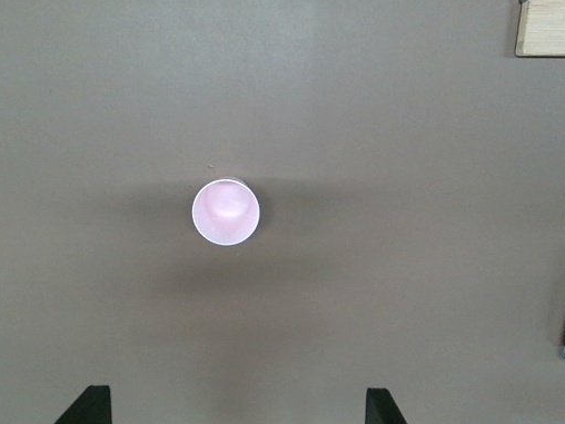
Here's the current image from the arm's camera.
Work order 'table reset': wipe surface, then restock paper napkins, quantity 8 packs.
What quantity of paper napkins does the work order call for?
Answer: 8 packs
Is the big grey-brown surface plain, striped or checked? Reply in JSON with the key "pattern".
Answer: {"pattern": "plain"}
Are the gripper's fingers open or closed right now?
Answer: Open, with fingers apart
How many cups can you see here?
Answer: There is one cup.
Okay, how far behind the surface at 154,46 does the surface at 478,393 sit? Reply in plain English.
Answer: Looks like 17.0 centimetres.
